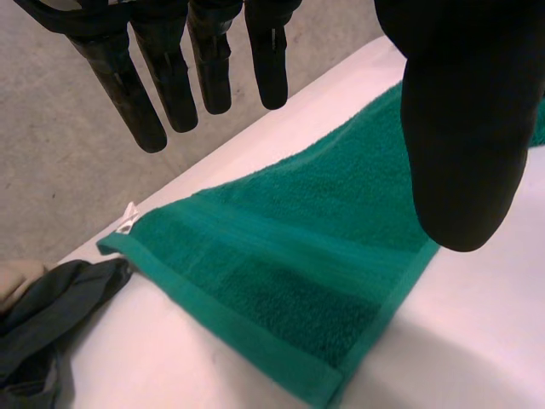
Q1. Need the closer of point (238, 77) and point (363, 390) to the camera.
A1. Point (363, 390)

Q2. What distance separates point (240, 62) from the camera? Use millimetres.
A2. 733 millimetres

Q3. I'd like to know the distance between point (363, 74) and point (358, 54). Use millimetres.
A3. 255 millimetres

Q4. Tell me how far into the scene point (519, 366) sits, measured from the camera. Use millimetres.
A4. 131 millimetres

